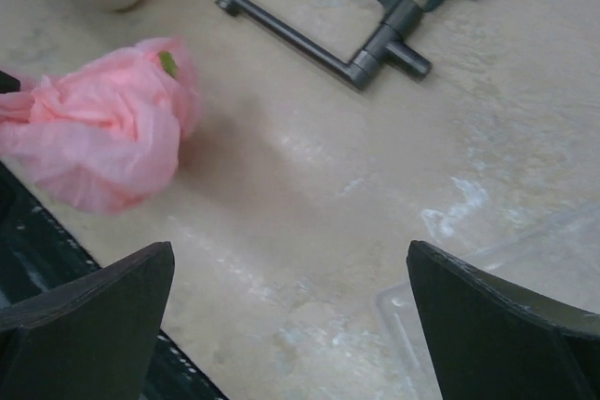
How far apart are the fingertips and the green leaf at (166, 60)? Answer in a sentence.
The straight-line distance between the gripper tips and the green leaf at (166, 60) is 0.220 meters.
